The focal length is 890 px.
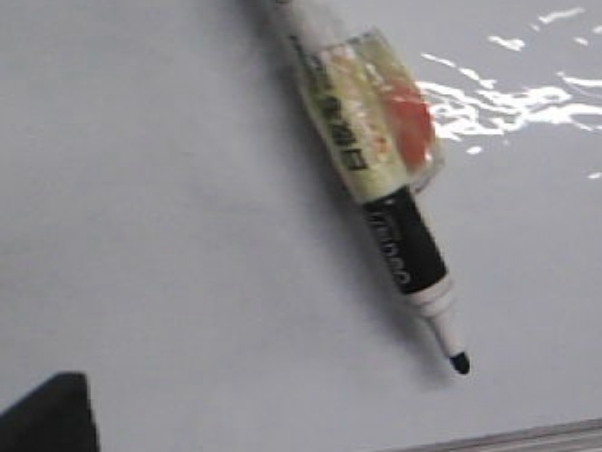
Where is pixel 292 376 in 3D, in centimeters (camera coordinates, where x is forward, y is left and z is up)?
(26.1, 0.2, -4.3)

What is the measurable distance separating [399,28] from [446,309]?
0.078 m

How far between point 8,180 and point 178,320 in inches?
2.31

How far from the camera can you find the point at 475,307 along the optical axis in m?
0.258

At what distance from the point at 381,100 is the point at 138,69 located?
67 millimetres

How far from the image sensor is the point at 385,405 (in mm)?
263

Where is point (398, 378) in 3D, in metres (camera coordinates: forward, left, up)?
(0.262, -0.028, -0.044)

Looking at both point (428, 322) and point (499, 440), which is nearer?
point (428, 322)

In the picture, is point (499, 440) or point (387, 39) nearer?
point (387, 39)

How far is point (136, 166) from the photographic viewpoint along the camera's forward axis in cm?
25.0

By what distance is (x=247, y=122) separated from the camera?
0.817 feet

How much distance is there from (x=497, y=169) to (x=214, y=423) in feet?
0.356

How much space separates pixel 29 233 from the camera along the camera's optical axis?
0.831ft

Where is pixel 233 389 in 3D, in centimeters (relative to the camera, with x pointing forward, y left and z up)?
(26.1, 1.9, -4.6)

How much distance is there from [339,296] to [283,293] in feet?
0.052

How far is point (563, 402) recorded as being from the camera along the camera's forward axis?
0.264 m

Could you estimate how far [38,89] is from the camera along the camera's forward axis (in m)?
0.247

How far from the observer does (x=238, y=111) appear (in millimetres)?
248

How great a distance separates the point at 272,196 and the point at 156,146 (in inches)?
1.34

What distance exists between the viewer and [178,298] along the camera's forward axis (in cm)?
25.6
